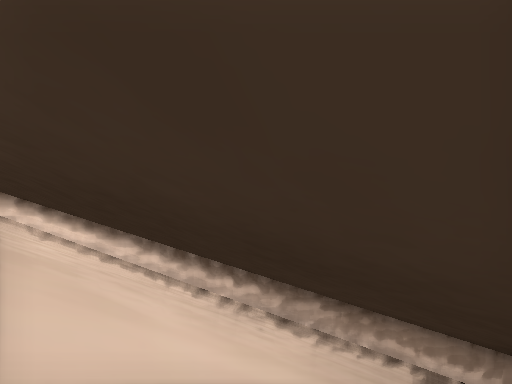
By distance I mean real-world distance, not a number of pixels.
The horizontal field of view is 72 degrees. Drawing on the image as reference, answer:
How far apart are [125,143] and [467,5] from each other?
26.4 cm

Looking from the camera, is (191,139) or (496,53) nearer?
(496,53)

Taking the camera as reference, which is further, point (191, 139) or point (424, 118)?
point (191, 139)

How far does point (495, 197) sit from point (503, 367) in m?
0.965

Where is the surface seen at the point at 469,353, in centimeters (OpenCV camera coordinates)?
(55.3, 41.9, 90.7)

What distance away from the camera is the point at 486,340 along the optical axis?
2.467 feet

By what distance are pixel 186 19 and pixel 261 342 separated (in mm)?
128

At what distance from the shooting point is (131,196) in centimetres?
53.6

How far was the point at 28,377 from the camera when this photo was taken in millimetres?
34

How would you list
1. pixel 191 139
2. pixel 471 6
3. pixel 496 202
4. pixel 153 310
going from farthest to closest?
pixel 191 139
pixel 496 202
pixel 153 310
pixel 471 6

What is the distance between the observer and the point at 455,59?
0.350 ft

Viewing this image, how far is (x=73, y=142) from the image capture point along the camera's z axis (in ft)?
1.147

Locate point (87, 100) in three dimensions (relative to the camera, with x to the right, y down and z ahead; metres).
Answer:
(-0.113, -0.061, 0.235)

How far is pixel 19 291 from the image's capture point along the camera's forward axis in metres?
0.073

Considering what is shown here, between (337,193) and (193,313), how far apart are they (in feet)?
0.424

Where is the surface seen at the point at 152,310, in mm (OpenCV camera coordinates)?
(-35, 40, 119)

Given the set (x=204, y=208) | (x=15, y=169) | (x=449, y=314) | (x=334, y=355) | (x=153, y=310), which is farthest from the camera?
(x=15, y=169)

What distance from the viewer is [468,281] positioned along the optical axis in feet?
1.132

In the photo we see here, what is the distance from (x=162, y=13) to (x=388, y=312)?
3.023ft

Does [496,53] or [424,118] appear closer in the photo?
[496,53]

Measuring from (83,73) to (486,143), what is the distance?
20.5 centimetres

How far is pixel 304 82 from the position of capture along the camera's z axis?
0.141 metres

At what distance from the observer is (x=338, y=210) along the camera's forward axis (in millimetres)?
275
